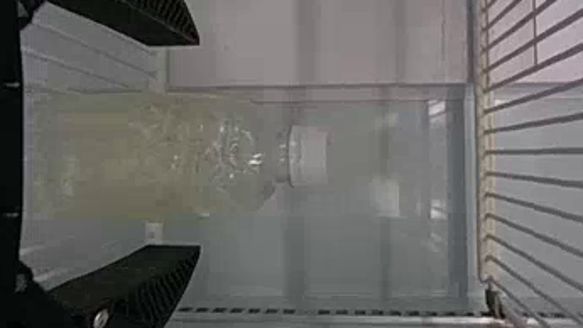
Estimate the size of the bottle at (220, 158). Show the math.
Physical size ≈ 12.7 cm
Edge pixels: (33, 153), (325, 161)
Size in the image = √((325 - 33)² + (161 - 153)²) = 292 px
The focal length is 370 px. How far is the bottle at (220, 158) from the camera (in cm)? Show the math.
Depth = focal length × physical size / size in the image = 370 × 12.7 / 292 = 16.1 cm
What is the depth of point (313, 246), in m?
0.34
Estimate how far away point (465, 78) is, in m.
0.32
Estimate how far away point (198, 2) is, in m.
0.32
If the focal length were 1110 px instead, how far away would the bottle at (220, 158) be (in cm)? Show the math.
Depth = focal length × physical size / size in the image = 1110 × 12.7 / 292 = 48.3 cm
